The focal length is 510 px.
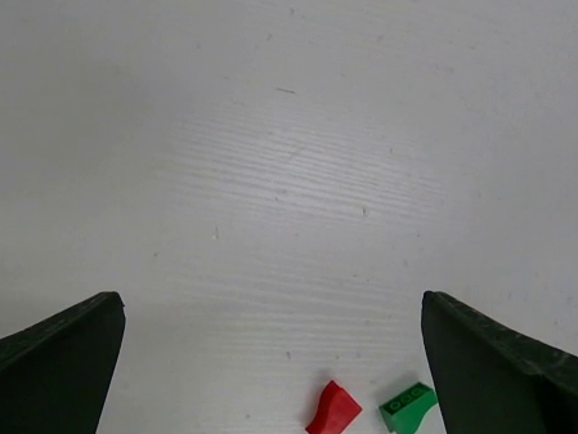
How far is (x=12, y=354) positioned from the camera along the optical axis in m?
0.095

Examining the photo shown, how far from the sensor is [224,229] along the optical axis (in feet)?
0.894

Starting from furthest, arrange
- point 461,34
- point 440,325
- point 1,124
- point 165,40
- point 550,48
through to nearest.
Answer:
point 550,48
point 461,34
point 165,40
point 1,124
point 440,325

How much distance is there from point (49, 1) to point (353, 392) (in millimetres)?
264

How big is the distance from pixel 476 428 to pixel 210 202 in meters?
0.192

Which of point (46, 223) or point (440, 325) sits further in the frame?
point (46, 223)

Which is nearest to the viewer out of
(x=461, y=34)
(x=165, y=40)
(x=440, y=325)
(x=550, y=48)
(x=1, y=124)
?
(x=440, y=325)

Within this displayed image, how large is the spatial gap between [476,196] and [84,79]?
238 millimetres

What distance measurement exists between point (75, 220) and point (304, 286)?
0.415 feet

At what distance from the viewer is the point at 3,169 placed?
24.1 cm

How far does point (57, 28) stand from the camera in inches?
9.79

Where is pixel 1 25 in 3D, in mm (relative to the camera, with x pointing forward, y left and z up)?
(241, 136, 90)

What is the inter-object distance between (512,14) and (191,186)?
0.235m

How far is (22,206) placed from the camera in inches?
9.56

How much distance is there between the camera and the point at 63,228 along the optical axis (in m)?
0.248

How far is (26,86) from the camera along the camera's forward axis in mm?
244

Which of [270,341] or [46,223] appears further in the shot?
[270,341]

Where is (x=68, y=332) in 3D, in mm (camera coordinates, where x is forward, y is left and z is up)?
(115, 51, -27)

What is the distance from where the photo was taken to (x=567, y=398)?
2.82 inches

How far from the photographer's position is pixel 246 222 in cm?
27.6

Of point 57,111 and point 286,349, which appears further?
point 286,349

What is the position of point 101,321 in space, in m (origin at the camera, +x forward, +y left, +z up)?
(0.133, 0.050, -0.028)

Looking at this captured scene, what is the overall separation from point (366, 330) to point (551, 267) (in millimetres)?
143
